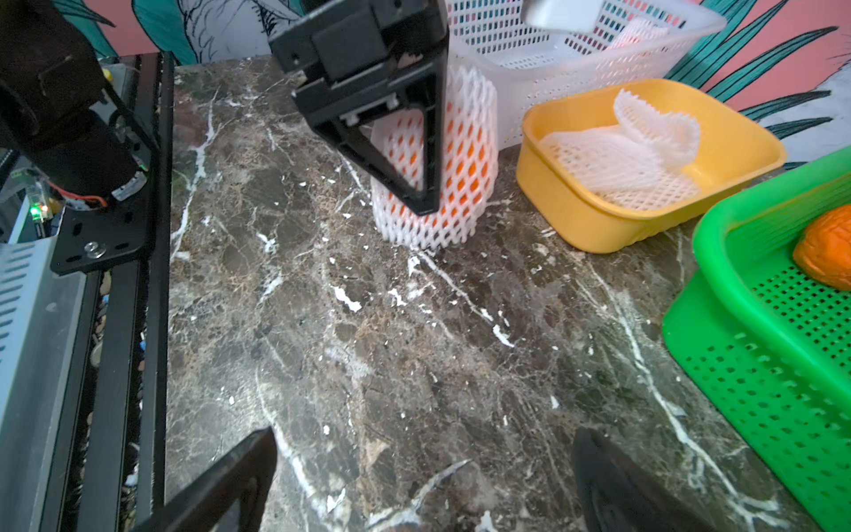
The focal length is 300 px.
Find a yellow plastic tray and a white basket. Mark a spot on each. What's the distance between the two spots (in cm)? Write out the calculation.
Yellow plastic tray: pixel (740, 152), depth ≈ 31.3 cm
White basket: pixel (542, 76), depth ≈ 28.8 cm
Offset in the image plane ≈ 22.7 cm
Depth offset = 31.3 − 28.8 = 2.5 cm
Distance = √(offset in the image plane² + depth offset²) = √(22.7² + 2.5²) = 22.8 cm
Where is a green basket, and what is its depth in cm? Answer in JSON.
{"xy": [758, 326], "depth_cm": 15.3}
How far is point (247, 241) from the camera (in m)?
0.286
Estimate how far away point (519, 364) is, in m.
0.235
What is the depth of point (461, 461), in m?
0.198
